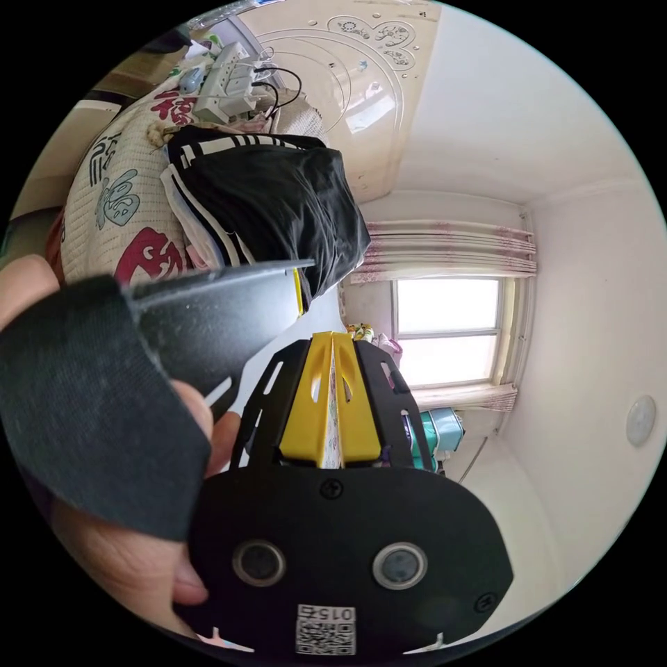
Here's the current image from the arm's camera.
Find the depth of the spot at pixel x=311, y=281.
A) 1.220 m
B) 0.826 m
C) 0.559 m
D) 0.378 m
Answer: D
